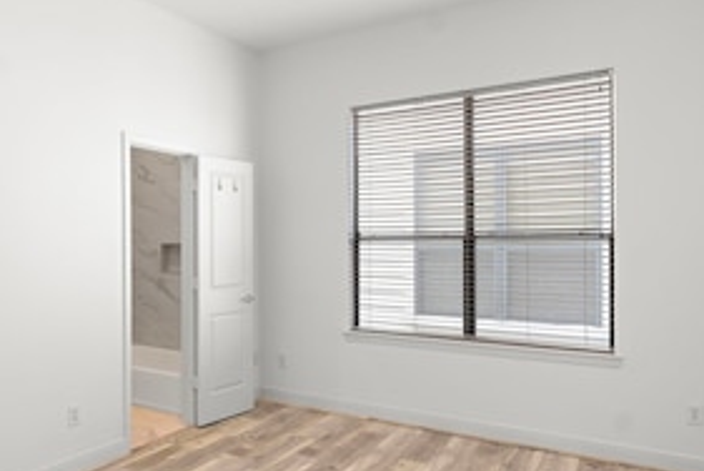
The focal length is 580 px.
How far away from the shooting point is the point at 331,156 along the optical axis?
4.77 metres

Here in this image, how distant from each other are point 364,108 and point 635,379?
268 cm

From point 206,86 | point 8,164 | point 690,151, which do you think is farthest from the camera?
point 206,86

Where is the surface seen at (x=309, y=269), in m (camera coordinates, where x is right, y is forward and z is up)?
(-0.41, 4.84, -0.30)

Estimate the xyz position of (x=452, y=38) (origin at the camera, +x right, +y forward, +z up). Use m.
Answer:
(0.67, 4.36, 1.41)

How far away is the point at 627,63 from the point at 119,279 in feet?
11.4

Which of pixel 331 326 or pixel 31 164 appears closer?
pixel 31 164

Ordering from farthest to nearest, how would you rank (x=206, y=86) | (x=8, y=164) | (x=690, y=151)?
(x=206, y=86), (x=690, y=151), (x=8, y=164)

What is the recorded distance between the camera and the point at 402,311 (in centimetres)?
460

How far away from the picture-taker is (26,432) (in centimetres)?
295

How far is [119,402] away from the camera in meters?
3.53

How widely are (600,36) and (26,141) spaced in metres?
3.55

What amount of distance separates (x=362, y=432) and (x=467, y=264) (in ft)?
4.76

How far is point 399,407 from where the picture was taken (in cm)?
445

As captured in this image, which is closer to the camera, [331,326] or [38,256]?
[38,256]

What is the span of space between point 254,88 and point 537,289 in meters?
2.84

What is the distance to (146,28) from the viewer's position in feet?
12.8

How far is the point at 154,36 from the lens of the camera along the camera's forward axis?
3957mm

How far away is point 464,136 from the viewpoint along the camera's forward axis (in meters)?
4.39

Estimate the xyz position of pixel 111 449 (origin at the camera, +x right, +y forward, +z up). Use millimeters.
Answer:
(-1552, 3432, -1370)

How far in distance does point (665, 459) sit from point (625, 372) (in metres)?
0.54

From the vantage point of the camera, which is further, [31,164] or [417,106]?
[417,106]

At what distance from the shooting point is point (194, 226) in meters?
4.28
